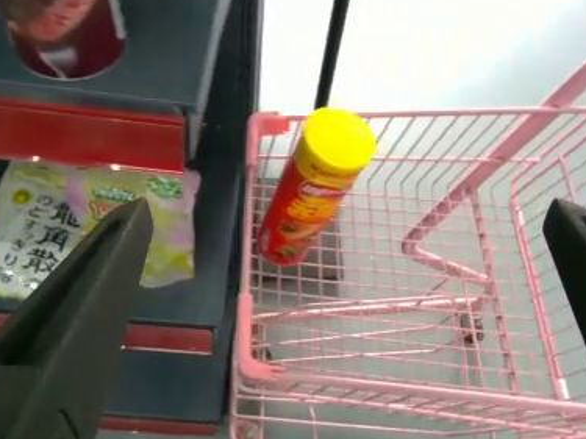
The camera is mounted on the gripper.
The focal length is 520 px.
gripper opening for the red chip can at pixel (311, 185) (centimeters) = 6
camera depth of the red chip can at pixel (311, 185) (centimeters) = 49
